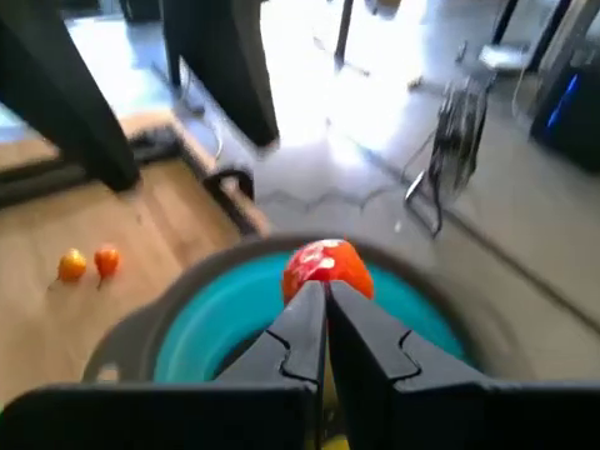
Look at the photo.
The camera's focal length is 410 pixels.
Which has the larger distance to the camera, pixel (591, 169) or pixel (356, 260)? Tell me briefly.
Probably pixel (591, 169).
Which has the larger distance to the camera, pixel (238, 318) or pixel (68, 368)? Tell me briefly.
Probably pixel (68, 368).
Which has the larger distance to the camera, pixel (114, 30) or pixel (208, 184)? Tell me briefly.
Probably pixel (114, 30).
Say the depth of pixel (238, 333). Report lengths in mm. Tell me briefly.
That's 285 mm.
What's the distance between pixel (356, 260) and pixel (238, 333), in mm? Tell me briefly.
176 mm
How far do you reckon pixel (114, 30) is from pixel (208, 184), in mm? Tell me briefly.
They're about 3245 mm apart.
